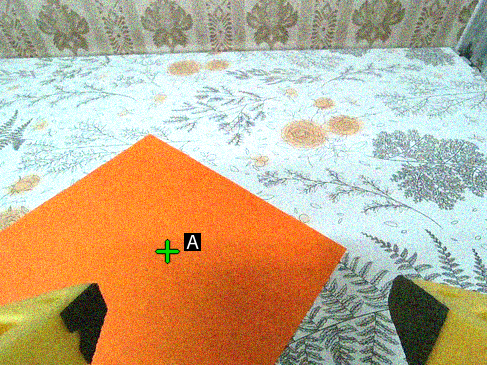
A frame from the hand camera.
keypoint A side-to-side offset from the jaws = 5.1 centimeters to the left.
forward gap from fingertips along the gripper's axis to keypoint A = 8.7 centimeters.
